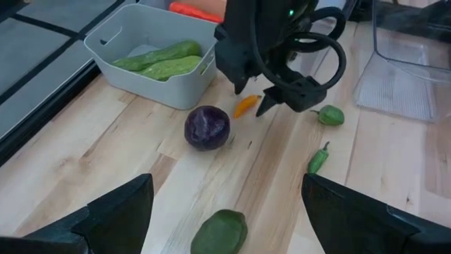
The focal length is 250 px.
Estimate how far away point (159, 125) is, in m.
0.400
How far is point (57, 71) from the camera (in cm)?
175.0
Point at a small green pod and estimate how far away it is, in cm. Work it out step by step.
Position in the image: (330, 114)
Endpoints: (318, 115), (344, 115)
Apparent size = 344 - 318 = 26 px
Physical size ≈ 3.8 cm
Depth = focal length * physical size / apparent size = 250 * 3.8 / 26 = 36.5 cm
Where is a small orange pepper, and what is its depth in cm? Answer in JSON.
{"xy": [249, 101], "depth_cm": 41.0}
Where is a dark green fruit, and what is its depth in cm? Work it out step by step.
Position in the image: (220, 237)
Endpoints: (198, 230), (237, 252)
Apparent size = sqrt((237 - 198)^2 + (252 - 230)^2) = 45 px
Physical size ≈ 4.6 cm
Depth = focal length * physical size / apparent size = 250 * 4.6 / 45 = 25.6 cm
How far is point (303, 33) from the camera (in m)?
0.284
